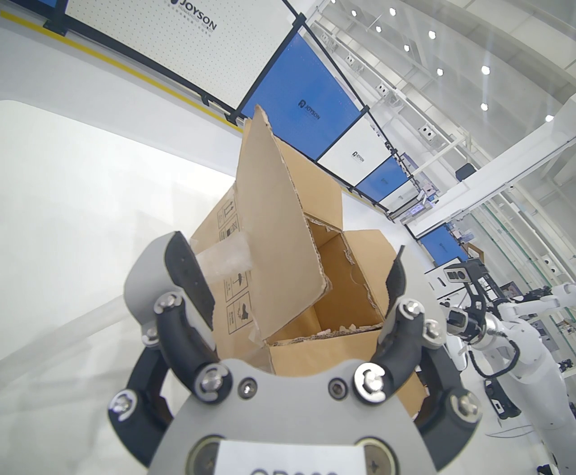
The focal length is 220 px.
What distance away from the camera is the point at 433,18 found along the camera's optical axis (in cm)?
473.4

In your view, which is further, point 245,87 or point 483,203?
point 483,203

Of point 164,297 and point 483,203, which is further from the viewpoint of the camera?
point 483,203

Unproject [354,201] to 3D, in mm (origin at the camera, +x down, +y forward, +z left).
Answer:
(-675, 4030, -1166)

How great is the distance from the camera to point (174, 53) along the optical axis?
168.3 cm

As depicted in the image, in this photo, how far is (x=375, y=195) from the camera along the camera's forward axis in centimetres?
465.5

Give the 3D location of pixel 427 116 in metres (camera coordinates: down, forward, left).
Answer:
(-3.185, 5.461, -3.528)

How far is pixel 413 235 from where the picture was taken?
20.008ft

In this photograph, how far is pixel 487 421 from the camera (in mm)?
2461

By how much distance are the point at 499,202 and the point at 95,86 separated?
27.490 feet

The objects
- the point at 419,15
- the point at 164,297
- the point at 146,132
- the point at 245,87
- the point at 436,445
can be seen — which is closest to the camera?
the point at 436,445

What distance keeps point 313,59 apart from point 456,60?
5251mm

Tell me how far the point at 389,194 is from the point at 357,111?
2.602 metres

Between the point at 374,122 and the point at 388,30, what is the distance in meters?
4.660

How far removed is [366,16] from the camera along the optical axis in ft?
17.391

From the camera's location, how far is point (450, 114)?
5.357 m

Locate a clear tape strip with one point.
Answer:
(225, 262)

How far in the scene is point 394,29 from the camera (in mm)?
5156
